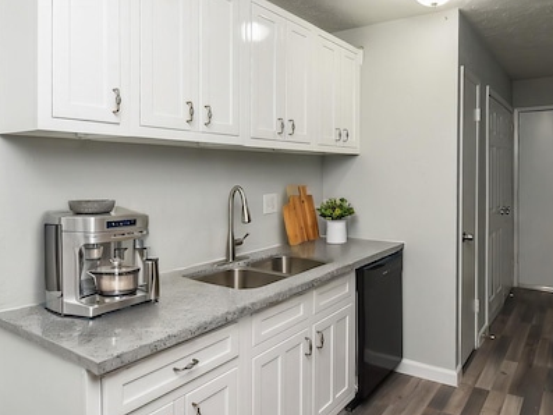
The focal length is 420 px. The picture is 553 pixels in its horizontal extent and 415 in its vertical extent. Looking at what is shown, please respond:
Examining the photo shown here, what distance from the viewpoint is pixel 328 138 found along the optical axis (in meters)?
2.64

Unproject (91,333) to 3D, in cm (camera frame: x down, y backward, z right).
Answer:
(38, -139, -55)

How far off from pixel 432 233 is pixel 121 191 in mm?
1844

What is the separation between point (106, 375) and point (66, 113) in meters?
0.81

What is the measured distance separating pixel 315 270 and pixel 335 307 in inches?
9.9

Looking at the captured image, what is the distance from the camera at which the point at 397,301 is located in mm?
2743

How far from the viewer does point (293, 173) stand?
293 centimetres

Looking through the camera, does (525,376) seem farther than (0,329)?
Yes

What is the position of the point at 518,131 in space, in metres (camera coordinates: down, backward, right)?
(-0.87, -4.46, 2.78)

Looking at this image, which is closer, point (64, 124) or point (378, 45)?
point (64, 124)

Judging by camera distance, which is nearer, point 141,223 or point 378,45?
point 141,223

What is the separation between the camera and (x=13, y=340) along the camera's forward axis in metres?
1.56

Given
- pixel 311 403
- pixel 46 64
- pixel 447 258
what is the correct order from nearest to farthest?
pixel 46 64
pixel 311 403
pixel 447 258

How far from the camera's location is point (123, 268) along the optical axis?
1.56 metres

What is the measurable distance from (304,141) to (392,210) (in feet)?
2.85

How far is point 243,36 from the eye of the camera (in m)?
2.02

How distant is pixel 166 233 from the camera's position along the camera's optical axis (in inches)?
84.9

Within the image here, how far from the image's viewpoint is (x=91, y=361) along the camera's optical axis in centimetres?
121

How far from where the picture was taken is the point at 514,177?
4456 millimetres

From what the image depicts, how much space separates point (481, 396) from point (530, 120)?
10.8 feet

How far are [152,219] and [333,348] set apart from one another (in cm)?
111

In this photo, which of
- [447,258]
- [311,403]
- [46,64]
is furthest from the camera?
[447,258]

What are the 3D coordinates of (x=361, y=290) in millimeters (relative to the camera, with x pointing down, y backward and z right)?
(466, -2356, 487)
